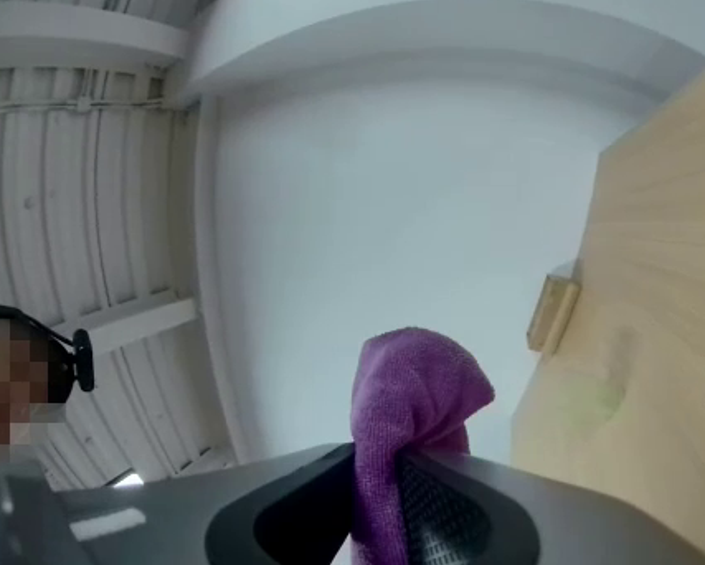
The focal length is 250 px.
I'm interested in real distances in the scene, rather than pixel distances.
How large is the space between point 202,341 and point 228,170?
104.2 centimetres

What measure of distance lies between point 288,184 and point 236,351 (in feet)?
3.479

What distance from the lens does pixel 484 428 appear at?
32.05 inches

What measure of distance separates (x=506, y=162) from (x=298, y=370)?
1280 millimetres

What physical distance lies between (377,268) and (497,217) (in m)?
0.451

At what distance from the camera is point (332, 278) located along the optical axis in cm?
103.9

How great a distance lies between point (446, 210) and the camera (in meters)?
0.772

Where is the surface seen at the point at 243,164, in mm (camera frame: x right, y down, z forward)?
(-539, -587, 1174)

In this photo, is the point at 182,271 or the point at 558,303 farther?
the point at 182,271

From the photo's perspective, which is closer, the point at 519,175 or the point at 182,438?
the point at 519,175

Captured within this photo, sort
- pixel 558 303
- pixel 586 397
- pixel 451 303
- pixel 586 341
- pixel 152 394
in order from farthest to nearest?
1. pixel 152 394
2. pixel 451 303
3. pixel 558 303
4. pixel 586 341
5. pixel 586 397

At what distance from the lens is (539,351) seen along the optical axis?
58.3 cm

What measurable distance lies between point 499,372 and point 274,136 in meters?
1.333

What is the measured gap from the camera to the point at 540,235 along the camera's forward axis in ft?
2.087

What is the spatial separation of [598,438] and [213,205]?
1.735 meters

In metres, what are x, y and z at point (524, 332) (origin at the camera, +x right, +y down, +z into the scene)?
(0.566, 0.154, 0.700)

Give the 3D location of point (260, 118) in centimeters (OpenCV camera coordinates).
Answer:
(-43.9, -77.3, 107.5)

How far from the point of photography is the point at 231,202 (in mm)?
1259

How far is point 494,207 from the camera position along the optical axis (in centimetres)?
69.5

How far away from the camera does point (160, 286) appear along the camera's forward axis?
1.444 m

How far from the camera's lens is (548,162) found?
58.6 centimetres

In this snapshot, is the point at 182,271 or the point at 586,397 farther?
the point at 182,271

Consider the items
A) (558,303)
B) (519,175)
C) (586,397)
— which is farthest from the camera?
(519,175)
